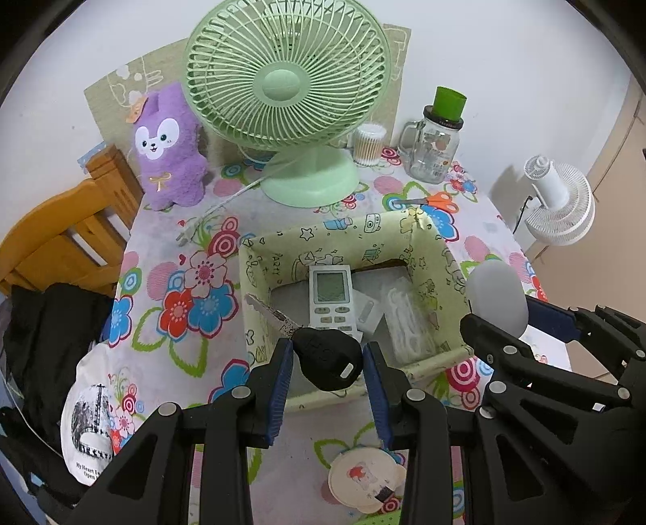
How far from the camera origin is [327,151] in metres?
0.438

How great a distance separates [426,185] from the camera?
1.415 feet

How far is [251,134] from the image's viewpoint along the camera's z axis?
9.59 inches

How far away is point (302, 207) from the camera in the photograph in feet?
1.265

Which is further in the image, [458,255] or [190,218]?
[190,218]

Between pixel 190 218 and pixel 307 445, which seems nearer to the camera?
pixel 307 445

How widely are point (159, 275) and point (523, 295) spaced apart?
426mm

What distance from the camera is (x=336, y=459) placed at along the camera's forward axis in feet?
0.633

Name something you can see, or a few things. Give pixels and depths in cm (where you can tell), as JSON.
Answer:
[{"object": "desk", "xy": [169, 259], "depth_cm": 33.3}, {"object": "white remote control", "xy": [330, 297], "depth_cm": 24.3}, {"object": "patterned storage box", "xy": [343, 235], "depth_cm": 24.5}, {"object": "clear packet", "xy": [408, 323]}, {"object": "black car key", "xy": [327, 358], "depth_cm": 11.4}]

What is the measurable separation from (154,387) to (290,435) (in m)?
0.181

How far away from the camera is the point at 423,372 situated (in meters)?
0.160

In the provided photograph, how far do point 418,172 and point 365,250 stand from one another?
25.6 cm

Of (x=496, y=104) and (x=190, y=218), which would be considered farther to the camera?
(x=496, y=104)

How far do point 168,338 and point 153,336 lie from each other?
28 mm

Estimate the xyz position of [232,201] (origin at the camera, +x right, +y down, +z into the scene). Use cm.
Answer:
(-15.5, -10.8, 39.9)

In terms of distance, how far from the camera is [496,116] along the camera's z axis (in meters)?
0.448

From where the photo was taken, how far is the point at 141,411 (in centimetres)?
20.7

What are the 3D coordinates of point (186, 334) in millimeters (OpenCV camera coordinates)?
(-173, 87, 271)
